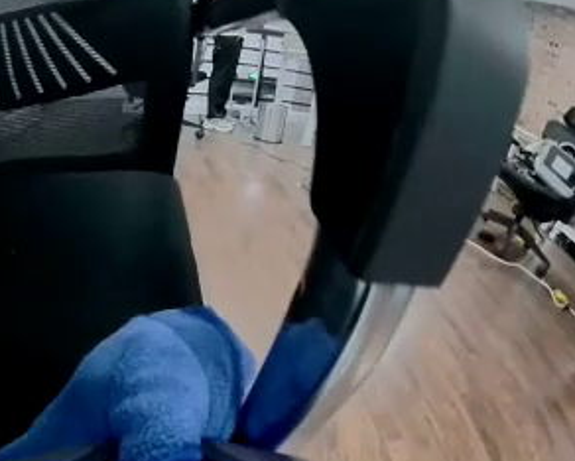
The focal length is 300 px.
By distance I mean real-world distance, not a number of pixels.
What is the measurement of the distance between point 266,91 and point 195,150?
1.633 meters

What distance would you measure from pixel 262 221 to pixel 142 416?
1.286m

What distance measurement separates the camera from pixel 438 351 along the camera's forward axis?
0.956 metres

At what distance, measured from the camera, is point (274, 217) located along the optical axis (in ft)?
4.646

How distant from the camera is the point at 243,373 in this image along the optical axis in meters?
0.128

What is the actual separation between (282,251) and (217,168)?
0.884m

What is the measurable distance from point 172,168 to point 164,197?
0.264 ft

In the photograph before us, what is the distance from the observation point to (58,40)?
0.256 metres

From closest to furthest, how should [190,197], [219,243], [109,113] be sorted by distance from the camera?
[109,113] < [219,243] < [190,197]

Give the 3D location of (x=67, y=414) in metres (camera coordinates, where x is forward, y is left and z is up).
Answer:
(0.082, 0.085, -0.075)

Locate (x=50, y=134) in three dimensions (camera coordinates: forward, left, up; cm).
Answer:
(30.8, 29.1, 14.4)

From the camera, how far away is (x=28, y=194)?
284 millimetres

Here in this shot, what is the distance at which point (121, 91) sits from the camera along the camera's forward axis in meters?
0.305

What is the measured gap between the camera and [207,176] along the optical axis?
5.571 ft

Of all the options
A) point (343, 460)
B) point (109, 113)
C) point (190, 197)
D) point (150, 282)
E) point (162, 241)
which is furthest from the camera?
point (190, 197)

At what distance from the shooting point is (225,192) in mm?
1547

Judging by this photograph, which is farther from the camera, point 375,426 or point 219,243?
point 219,243

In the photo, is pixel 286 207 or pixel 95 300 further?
pixel 286 207

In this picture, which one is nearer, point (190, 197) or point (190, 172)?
point (190, 197)

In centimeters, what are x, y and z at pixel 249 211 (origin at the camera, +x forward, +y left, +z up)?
(141.1, 17.2, 8.8)

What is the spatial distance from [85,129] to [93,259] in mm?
206

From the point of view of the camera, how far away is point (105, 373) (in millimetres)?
91

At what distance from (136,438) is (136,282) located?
0.540 ft
